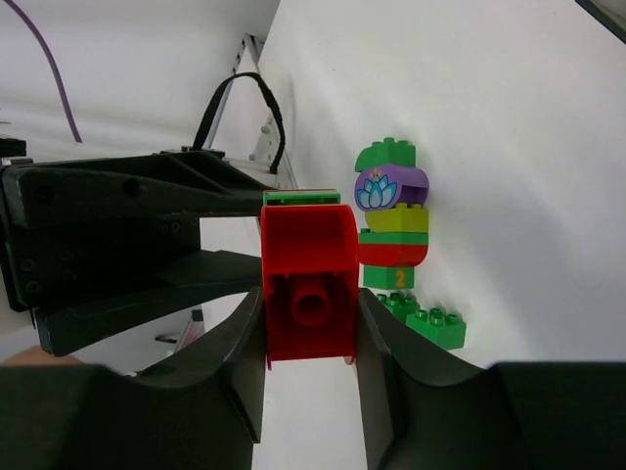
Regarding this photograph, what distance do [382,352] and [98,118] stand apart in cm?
89.6

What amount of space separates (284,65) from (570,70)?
0.431 metres

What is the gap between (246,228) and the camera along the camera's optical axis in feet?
2.172

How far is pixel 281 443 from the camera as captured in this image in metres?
0.534

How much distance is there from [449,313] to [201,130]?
15.21 inches

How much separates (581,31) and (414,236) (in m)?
0.168

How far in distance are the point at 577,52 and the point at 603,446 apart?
265 mm

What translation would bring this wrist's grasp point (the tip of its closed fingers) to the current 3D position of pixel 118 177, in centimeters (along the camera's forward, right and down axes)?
(1.3, -8.2, -4.8)

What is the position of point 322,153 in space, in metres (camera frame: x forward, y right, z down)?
(0.472, 0.003, -0.106)

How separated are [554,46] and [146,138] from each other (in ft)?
2.723

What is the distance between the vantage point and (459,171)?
0.295 metres

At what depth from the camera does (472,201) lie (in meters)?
0.284

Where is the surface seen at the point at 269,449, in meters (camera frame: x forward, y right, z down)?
(0.570, -0.076, 0.313)

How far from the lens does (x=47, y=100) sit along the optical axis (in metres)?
0.741

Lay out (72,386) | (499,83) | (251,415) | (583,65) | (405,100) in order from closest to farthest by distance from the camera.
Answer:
1. (72,386)
2. (251,415)
3. (583,65)
4. (499,83)
5. (405,100)

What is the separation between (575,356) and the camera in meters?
0.221

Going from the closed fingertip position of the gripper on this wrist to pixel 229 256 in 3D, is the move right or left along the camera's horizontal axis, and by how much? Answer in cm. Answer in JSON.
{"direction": "left", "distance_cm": 5.0}

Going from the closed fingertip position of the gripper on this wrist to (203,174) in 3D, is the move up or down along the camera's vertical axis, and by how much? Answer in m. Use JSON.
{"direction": "up", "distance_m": 0.058}

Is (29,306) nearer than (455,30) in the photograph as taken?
Yes

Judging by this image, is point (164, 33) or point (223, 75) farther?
point (223, 75)

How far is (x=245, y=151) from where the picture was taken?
2.230ft

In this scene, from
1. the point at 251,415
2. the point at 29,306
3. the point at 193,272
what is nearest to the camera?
the point at 251,415

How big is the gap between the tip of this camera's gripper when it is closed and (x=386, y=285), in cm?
18.2

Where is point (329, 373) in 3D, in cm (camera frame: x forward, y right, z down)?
(43.6, 1.0, 15.2)

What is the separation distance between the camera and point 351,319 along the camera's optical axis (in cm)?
13.5

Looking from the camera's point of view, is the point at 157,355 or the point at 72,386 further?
the point at 157,355

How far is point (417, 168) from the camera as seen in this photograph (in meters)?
0.328
